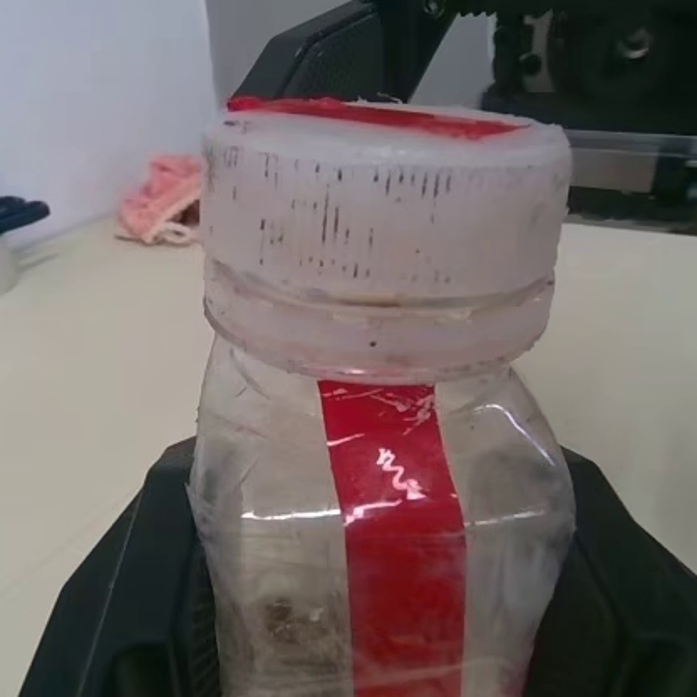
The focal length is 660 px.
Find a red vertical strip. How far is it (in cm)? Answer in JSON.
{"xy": [406, 547], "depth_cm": 6.0}
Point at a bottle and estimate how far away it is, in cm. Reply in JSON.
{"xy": [384, 508], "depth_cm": 6.0}
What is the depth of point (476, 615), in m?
0.064
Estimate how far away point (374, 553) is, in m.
0.061
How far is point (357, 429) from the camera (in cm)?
6.3
